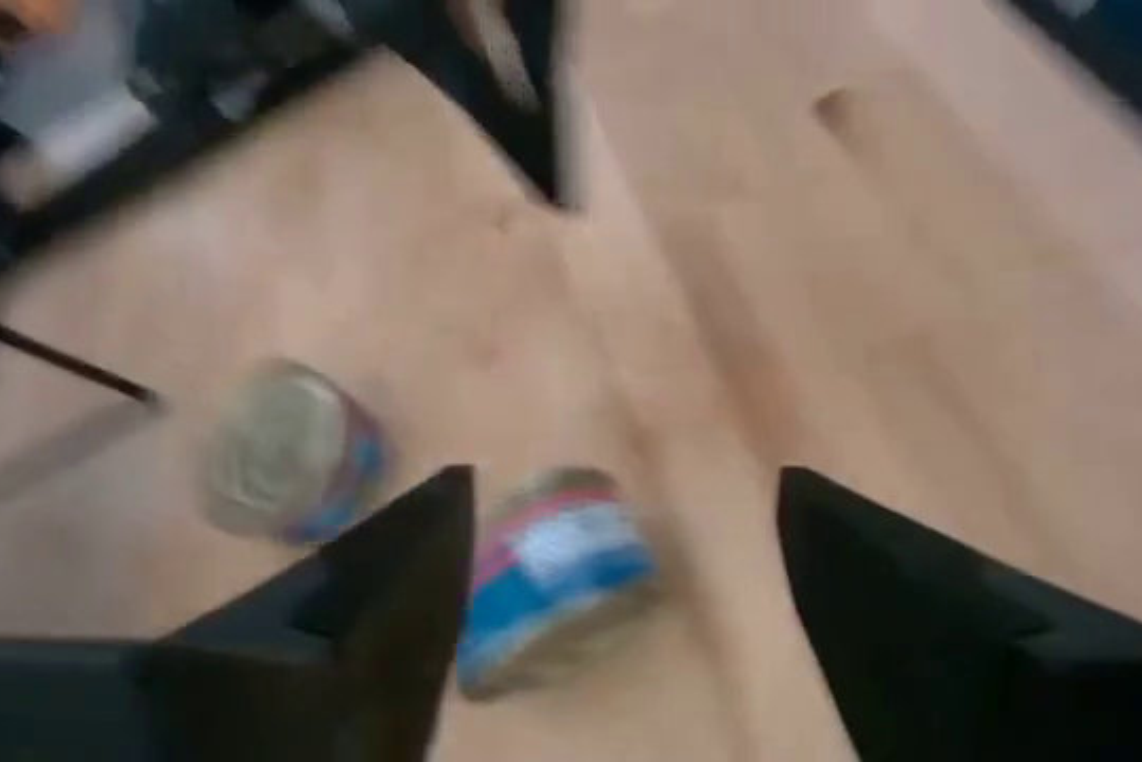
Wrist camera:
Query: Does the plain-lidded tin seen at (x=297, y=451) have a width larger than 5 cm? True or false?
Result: True.
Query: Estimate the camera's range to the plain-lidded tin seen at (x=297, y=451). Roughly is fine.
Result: 31 cm.
